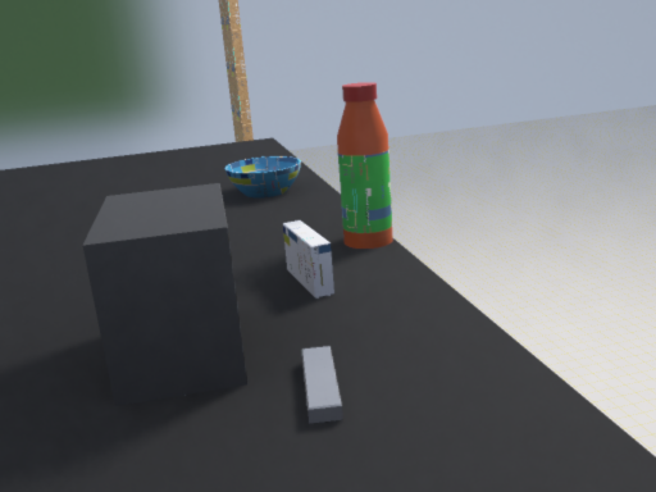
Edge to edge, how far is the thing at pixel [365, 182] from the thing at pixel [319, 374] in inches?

8.2 in

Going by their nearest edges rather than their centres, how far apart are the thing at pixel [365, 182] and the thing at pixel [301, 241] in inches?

2.4 in

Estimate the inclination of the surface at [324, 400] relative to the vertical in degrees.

88 degrees

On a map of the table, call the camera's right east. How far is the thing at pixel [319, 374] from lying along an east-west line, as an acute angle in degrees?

85 degrees

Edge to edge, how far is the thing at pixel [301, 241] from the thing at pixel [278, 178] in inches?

9.3 in

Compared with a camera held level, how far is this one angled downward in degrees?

19 degrees

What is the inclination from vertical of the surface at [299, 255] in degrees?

0 degrees

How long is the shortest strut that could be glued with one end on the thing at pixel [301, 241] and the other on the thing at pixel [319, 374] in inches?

3.9 in

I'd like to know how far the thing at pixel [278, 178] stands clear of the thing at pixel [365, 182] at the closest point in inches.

7.0 in

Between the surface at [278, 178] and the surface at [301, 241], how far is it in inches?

11.5 in

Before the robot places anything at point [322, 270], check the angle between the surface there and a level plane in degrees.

90 degrees

